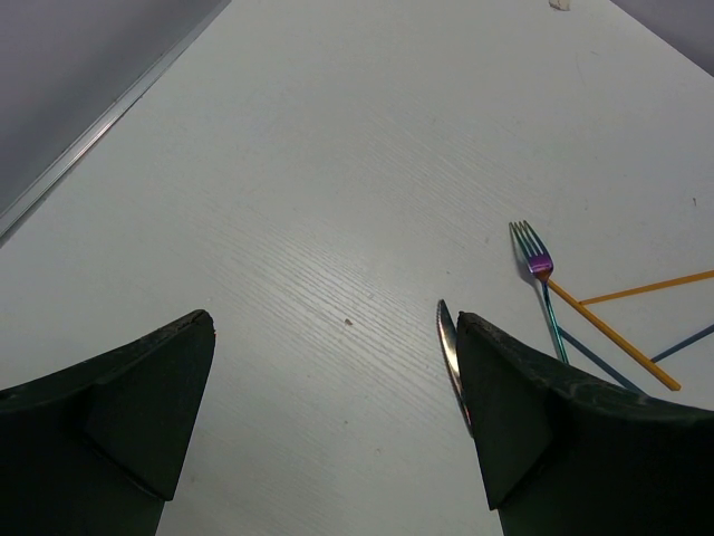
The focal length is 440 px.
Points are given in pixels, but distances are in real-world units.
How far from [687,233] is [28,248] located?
0.615 m

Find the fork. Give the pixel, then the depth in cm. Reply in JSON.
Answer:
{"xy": [536, 255], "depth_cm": 40.1}

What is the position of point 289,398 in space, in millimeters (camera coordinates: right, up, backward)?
(-46, -98, -342)

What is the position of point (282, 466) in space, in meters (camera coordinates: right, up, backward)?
(-0.050, -0.147, -0.330)

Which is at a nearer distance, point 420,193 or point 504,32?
point 420,193

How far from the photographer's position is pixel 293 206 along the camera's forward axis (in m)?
0.376

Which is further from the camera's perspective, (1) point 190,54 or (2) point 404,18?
(2) point 404,18

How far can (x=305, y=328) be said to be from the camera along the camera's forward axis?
0.356 meters

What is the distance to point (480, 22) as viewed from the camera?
0.460 meters

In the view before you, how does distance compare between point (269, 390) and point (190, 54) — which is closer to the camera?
point (269, 390)

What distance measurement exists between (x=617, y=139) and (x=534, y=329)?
239mm

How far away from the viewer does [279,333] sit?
0.351 meters

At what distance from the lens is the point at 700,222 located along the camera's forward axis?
1.521 feet

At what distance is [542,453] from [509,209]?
0.369 meters

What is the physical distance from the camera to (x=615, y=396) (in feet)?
0.250

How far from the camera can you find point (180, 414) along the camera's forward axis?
0.396ft

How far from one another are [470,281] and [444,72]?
21.5 centimetres

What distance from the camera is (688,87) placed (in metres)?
0.503
